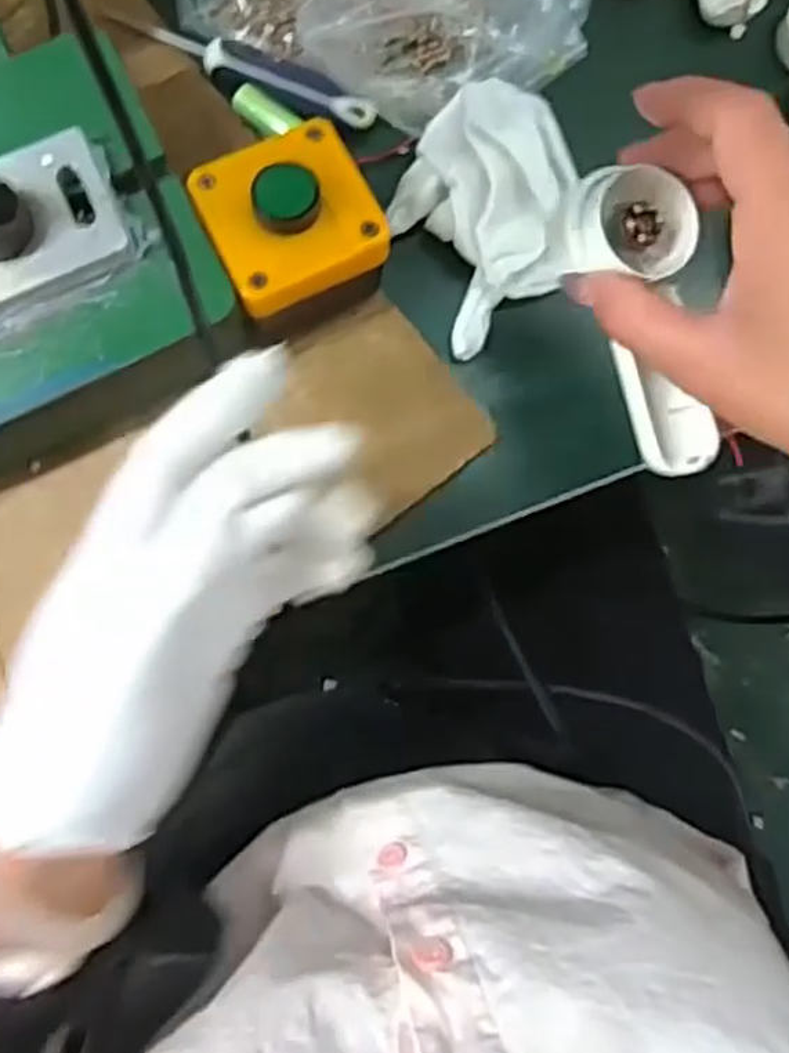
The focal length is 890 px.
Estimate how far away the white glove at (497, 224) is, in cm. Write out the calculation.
Edges: (468, 83), (468, 362)
Real size across the line of sight ≈ 12.6 cm
Size in pixels = 362 - 83 = 279 px
Distance from the camera = focal length · real size / size in pixels = 890 · 12.6 / 279 = 40.2 cm
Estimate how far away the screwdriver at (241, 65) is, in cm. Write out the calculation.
Edges: (105, 15), (377, 115)
Real size across the line of sight ≈ 14.2 cm
Size in pixels = √((377 - 105)² + (115 - 15)²) = 290 px
Distance from the camera = focal length · real size / size in pixels = 890 · 14.2 / 290 = 43.6 cm
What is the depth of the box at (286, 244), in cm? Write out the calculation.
Edges: (258, 140), (340, 307)
Real size across the line of sight ≈ 8.1 cm
Size in pixels = √((340 - 258)² + (307 - 140)²) = 186 px
Distance from the camera = focal length · real size / size in pixels = 890 · 8.1 / 186 = 38.8 cm
